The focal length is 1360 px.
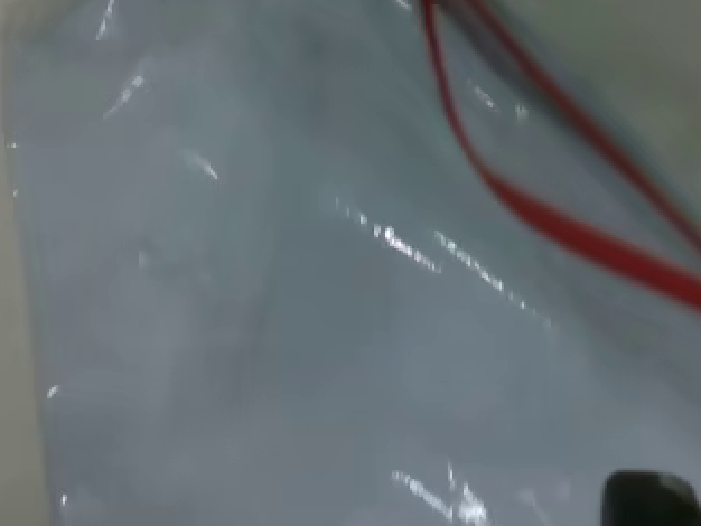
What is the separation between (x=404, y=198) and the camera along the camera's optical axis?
367mm

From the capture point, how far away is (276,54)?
0.394 m

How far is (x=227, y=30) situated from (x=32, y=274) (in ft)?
0.298

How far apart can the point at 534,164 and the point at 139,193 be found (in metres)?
0.115

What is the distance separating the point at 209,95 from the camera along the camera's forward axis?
397 millimetres

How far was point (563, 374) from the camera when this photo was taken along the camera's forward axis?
1.108ft

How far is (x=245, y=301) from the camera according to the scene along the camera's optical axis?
37.3cm

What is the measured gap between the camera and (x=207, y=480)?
1.183ft

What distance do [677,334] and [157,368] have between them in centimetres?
14.0

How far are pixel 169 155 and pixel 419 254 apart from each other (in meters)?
0.084

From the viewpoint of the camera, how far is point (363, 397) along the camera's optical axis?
353 mm

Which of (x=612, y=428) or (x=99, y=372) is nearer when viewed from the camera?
(x=612, y=428)

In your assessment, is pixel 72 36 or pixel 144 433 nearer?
pixel 144 433

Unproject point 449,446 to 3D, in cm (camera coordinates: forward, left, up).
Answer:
(34.2, -2.5, -4.6)

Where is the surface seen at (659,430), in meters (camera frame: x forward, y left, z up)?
(0.327, -0.074, -0.040)

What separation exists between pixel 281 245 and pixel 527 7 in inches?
3.75

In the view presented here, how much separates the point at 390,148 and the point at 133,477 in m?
0.112

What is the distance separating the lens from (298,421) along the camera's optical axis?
357 millimetres

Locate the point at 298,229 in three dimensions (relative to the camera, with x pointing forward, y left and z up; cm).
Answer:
(37.4, 1.4, 0.9)

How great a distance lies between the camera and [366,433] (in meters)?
0.350
